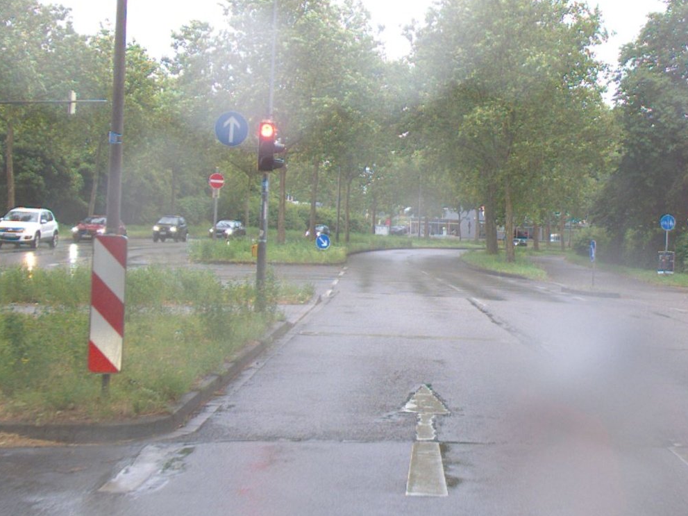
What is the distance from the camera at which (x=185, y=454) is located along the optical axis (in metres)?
8.71

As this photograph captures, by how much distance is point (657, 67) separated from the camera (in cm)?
5684

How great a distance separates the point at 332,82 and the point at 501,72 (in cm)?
846

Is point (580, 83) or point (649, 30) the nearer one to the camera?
point (580, 83)

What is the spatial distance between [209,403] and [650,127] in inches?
2113

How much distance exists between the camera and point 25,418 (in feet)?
28.0

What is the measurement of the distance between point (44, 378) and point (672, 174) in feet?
161

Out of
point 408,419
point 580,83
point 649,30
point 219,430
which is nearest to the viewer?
point 219,430

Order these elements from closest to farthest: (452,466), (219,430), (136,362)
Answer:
(452,466)
(219,430)
(136,362)

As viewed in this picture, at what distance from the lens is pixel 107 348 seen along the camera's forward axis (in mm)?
8756

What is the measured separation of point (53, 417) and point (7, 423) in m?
0.34

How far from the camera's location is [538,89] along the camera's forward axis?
163 ft

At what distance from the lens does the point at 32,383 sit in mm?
9466

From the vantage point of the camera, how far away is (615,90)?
56014 millimetres

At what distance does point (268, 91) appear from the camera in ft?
173

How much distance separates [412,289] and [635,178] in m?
30.5

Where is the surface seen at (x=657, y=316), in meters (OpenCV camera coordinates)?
(6.83, 1.22, 23.92)

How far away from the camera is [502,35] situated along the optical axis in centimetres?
5176

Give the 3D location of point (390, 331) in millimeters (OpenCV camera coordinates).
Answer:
(700, 1047, 16740)

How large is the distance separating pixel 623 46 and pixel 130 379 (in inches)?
2052

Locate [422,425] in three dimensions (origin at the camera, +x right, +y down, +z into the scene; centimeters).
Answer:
(61, 125, 876)

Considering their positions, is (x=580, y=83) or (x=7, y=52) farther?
(x=580, y=83)

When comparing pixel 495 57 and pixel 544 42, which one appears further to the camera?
pixel 495 57
